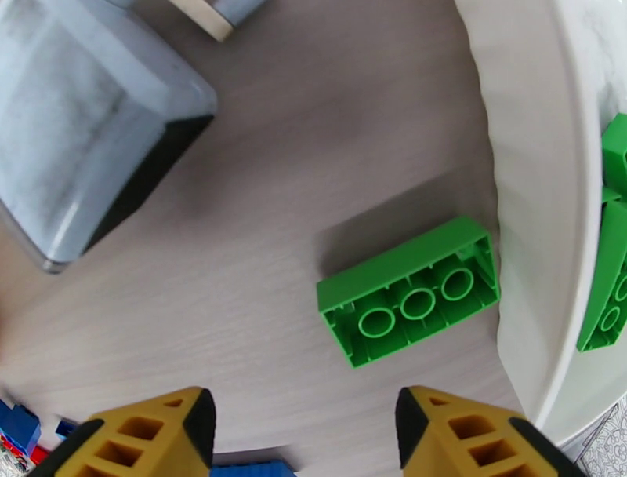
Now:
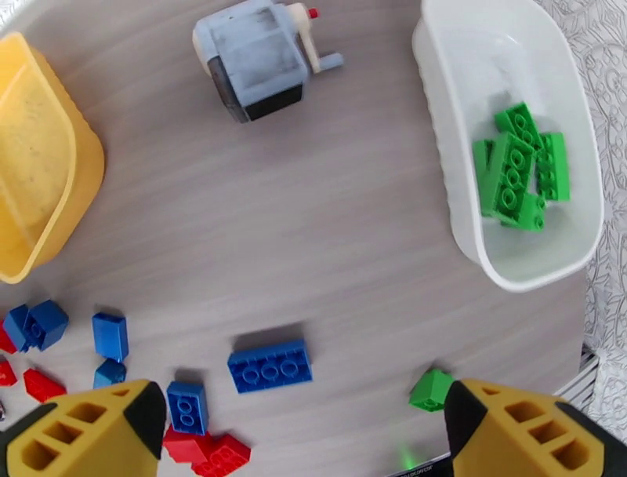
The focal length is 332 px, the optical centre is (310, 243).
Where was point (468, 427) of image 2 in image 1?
on the gripper
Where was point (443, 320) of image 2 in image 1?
hidden
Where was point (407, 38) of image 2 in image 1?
out of view
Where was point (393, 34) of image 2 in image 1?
out of view
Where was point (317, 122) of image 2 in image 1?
[232, 197]
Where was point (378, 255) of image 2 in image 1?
[376, 386]
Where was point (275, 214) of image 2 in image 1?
[200, 356]
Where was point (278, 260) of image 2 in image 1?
[225, 403]
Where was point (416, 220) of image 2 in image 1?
[441, 337]
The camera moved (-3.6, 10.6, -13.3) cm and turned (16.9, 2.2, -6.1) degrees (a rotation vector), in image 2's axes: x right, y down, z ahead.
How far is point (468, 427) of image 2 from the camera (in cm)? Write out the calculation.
Match in image 1: it moves with the camera, so can't triangulate
Depth ~ 7.5 cm
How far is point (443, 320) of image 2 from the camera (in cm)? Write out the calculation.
Match in image 1: hidden, so can't triangulate
Depth ~ 26.8 cm
